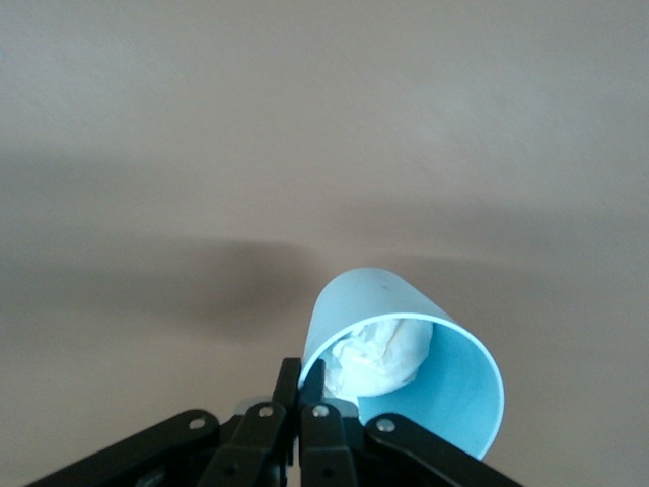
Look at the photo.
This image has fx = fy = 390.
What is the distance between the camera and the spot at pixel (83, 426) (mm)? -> Looks like 322 mm.
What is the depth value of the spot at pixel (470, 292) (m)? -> Roughly 0.326 m.
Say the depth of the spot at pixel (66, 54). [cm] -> The camera is 25.2 cm from the spot at pixel (66, 54).
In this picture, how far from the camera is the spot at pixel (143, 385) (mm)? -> About 318 mm.
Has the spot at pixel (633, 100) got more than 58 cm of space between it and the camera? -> No
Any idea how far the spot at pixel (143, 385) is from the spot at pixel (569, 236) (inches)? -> They're about 14.6 in apart.
